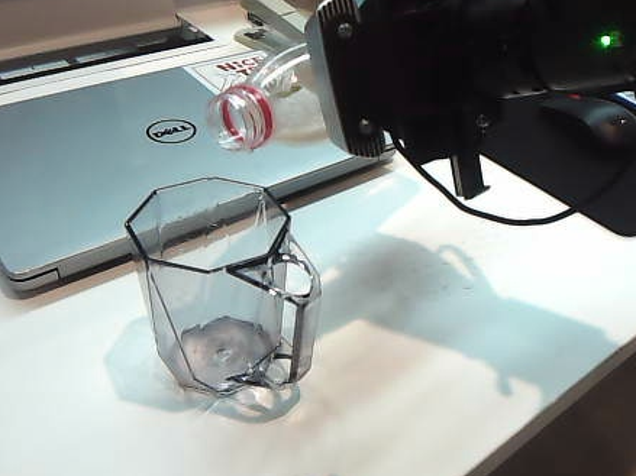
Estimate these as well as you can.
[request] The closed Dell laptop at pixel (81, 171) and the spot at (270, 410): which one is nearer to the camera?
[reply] the spot at (270, 410)
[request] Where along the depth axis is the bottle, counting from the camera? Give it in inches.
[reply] 13.6 inches
